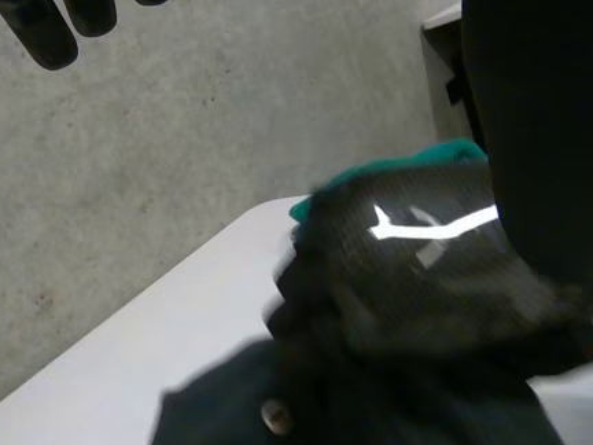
<question>Tell me the distance from the viewpoint to the point at <29, 363>.</question>
<answer>Around 637 mm.</answer>
<question>what depth is the point at <275, 144> at</question>
<answer>The point at <275, 144> sits about 1031 mm away.</answer>
<question>Tell me the distance from the camera to the point at <135, 102>.</question>
<answer>Depth: 780 mm.</answer>
<question>What's the straight distance from the point at <28, 59> over to the point at <29, 363>?</question>
<answer>About 379 mm, straight-line.</answer>
<question>Quick one: how much further out is the point at <28, 59> than the point at <369, 279>?</question>
<answer>Around 443 mm, I think.</answer>
<question>What distance is there between the point at <275, 144> and the point at <78, 422>?</question>
<answer>They're about 649 mm apart.</answer>
